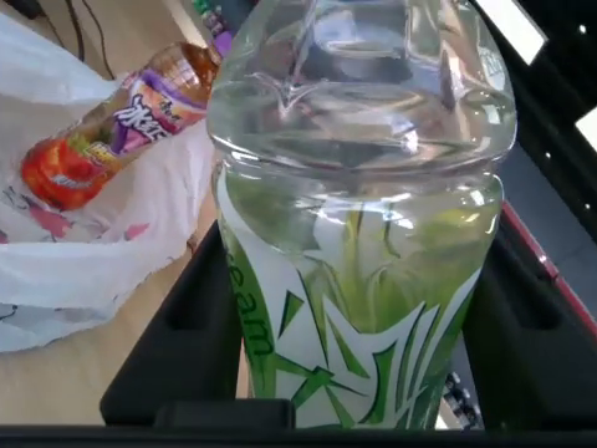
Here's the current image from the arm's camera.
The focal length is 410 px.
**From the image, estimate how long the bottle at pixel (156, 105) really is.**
0.19 m

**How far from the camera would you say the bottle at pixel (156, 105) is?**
0.33 m

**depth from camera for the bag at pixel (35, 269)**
0.23 m

